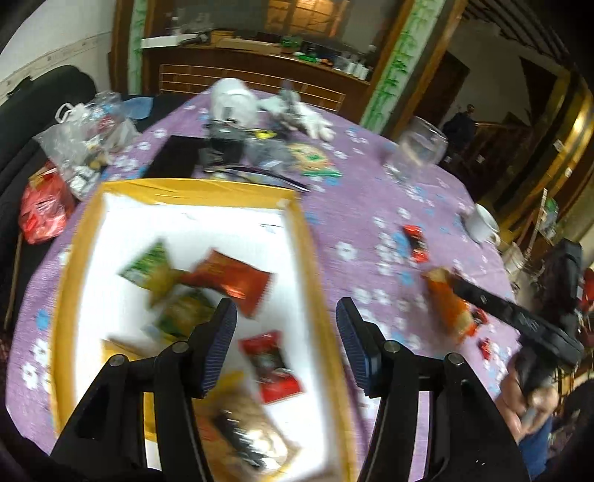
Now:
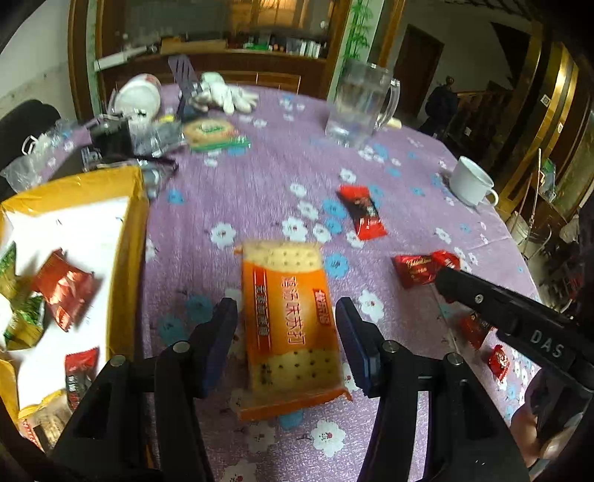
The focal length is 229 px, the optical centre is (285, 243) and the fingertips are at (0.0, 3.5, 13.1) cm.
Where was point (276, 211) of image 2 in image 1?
[370, 237]
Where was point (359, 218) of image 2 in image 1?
[414, 248]
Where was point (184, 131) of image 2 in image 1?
[293, 154]
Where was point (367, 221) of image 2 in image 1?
[420, 251]
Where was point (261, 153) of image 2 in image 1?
[349, 185]
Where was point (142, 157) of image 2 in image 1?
[267, 172]
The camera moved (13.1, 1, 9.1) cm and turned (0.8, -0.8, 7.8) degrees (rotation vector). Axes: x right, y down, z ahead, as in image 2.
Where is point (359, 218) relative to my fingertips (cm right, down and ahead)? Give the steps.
Same point in image 1: (414, 248)
Lens distortion: too large to triangulate
Depth ≈ 21.9 cm
Right of the camera ≈ 7.3 cm
Down from the camera ≈ -2.4 cm
From the fingertips = (right, down, depth) - fingertips = (7.3, -2.4, 21.9) - (0.0, 3.5, 13.1) = (7.3, -5.9, 8.8) cm
Between the fingers? no
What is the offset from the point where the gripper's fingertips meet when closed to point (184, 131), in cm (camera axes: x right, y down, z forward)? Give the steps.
Same point in image 1: (293, 154)
Lens distortion: too large to triangulate
Depth ≈ 26.6 cm
Right of the camera ≈ -13.9 cm
Down from the camera ≈ -15.3 cm
From the fingertips = (right, down, depth) - fingertips = (-13.9, -15.3, 26.6) - (0.0, 3.5, 13.1) = (-13.9, -18.8, 13.5) cm
Between the fingers? no
